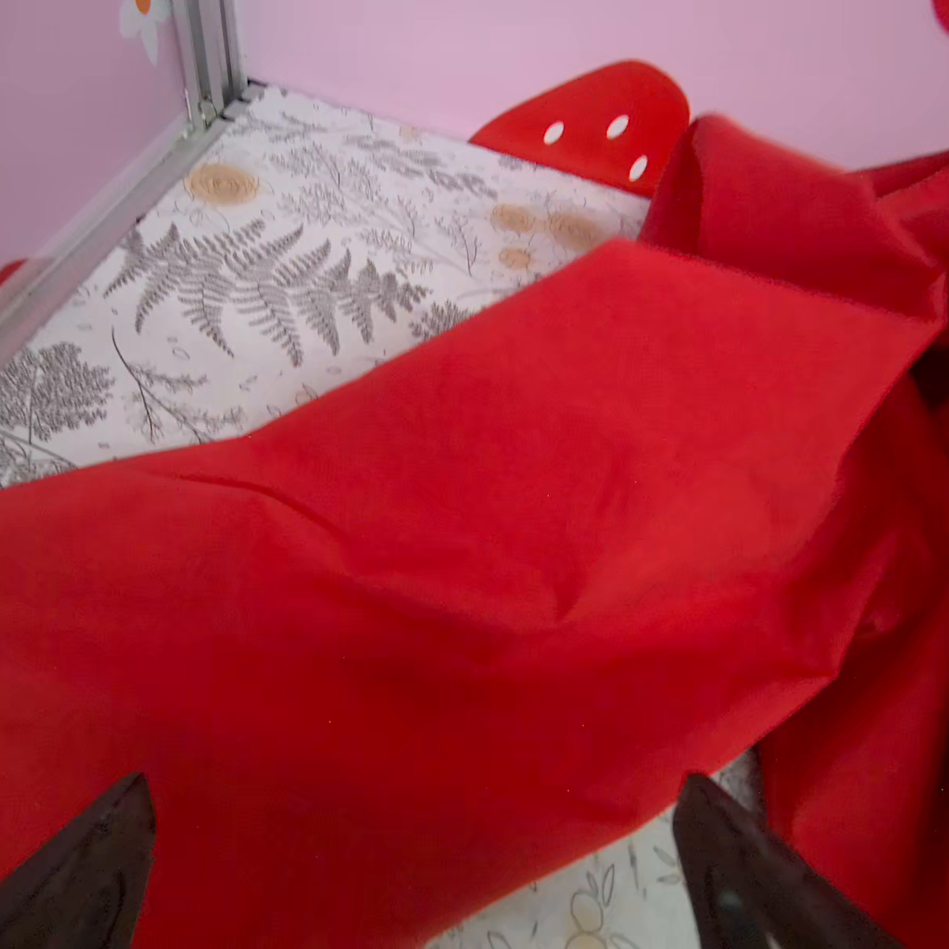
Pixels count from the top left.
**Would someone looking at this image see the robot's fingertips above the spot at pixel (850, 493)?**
no

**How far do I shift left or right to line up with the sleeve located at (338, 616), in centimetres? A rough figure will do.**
left 3 centimetres

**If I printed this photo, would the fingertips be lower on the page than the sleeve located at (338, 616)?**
yes

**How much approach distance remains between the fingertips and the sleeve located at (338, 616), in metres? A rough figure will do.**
0.07 metres

